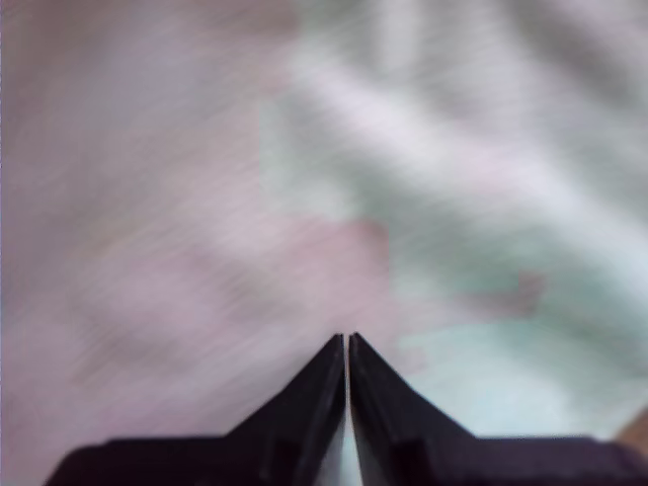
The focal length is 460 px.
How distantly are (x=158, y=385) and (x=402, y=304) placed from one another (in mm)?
76

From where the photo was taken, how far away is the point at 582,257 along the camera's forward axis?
6.17 inches

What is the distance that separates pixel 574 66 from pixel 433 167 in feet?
0.190

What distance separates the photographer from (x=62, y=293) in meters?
0.124

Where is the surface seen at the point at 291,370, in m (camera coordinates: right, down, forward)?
(-0.012, 0.037, 0.138)

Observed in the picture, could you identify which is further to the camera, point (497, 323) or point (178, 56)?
point (497, 323)

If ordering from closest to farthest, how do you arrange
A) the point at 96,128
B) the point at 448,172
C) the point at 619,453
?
the point at 619,453
the point at 96,128
the point at 448,172

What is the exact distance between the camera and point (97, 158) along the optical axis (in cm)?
12.3

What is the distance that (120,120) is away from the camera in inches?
4.88

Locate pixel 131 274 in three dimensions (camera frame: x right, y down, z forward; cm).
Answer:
(-5.5, 0.7, 12.7)

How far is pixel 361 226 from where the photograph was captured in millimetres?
139

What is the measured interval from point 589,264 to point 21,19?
18.5 cm

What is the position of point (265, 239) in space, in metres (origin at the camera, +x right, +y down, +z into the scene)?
(-0.019, -0.003, 0.134)

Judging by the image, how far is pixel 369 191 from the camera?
13.9 centimetres

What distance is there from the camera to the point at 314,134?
0.442 feet

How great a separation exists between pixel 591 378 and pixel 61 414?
0.169 meters

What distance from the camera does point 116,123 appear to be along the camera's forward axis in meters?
0.124

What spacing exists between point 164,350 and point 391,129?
93mm

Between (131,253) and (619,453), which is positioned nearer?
(619,453)

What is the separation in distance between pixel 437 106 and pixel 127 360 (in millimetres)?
118

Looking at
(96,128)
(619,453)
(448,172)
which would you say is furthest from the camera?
(448,172)

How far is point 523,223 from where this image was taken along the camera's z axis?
0.150 m

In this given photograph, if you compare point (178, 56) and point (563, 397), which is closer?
point (178, 56)
